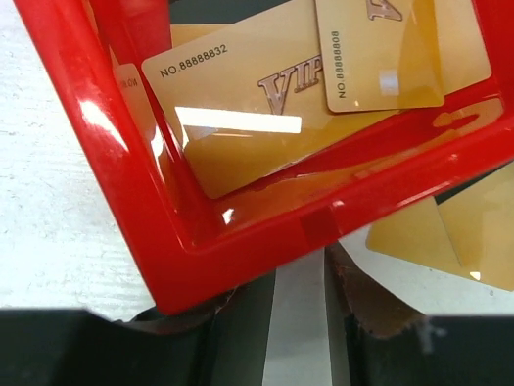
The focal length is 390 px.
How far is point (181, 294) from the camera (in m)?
0.073
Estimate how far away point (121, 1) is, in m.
0.132
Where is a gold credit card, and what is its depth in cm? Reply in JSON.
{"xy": [240, 90], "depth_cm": 14.0}
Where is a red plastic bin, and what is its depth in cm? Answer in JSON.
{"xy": [405, 157], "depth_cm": 8.9}
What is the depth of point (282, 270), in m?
0.159
